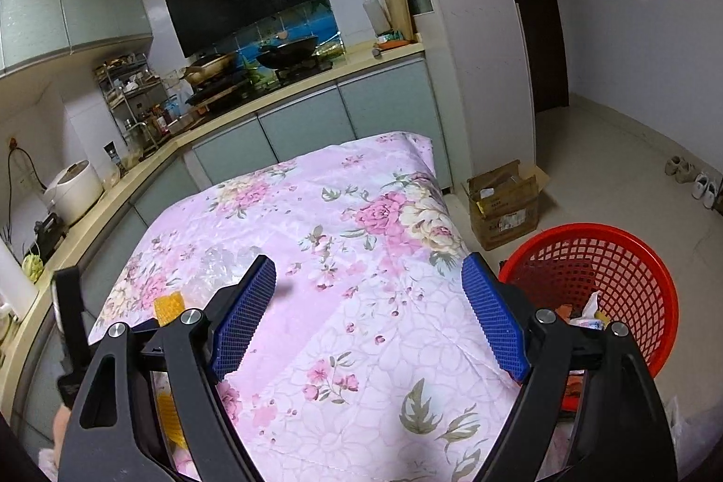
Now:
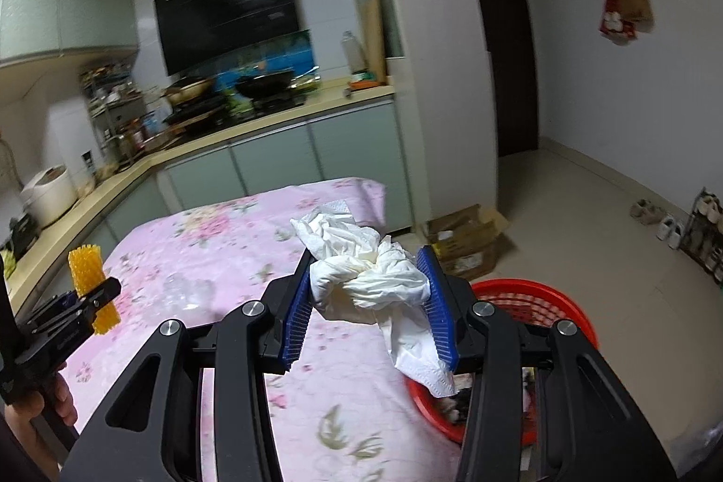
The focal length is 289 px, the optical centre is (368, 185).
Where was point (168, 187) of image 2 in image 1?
[196, 166]
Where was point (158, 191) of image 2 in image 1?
[186, 171]
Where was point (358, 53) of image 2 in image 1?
[382, 15]
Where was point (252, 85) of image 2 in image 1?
[275, 55]
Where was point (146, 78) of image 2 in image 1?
[163, 64]
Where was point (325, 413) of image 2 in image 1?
[408, 392]
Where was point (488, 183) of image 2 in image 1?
[527, 138]
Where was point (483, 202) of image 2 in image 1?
[523, 157]
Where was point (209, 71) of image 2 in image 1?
[228, 48]
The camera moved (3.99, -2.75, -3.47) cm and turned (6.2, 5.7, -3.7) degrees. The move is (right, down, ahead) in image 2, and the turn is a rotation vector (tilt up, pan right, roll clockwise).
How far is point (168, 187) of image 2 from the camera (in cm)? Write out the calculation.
Same point in image 1: (196, 166)
Lens distortion: too large to triangulate
Depth ≈ 114.6 cm
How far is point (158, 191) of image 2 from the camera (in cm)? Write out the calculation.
Same point in image 1: (186, 171)
Lens distortion: too large to triangulate
Depth ≈ 111.9 cm
